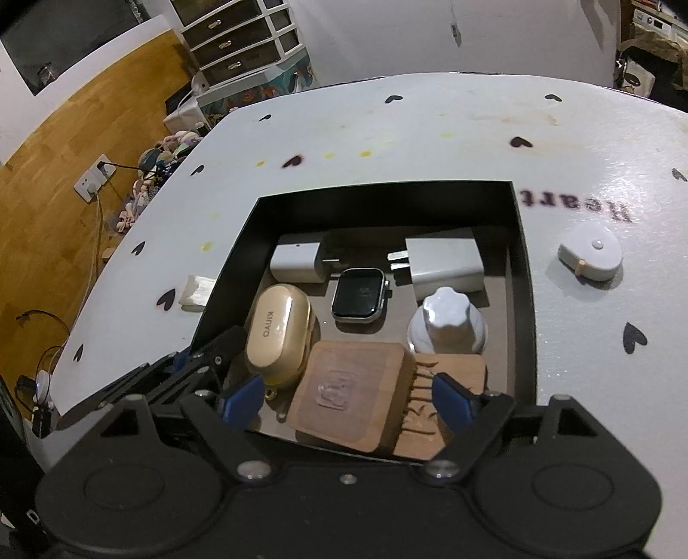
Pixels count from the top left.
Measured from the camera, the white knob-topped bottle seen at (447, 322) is 0.183 m away.
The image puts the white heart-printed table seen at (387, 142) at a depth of 0.371 m.
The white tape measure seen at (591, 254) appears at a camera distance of 0.197 m.
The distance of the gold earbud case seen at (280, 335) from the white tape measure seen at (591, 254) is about 0.243 m.
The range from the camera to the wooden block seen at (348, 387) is 0.182 m.
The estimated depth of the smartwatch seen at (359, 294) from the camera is 0.241 m.
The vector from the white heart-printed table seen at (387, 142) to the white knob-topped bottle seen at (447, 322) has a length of 0.283 m.
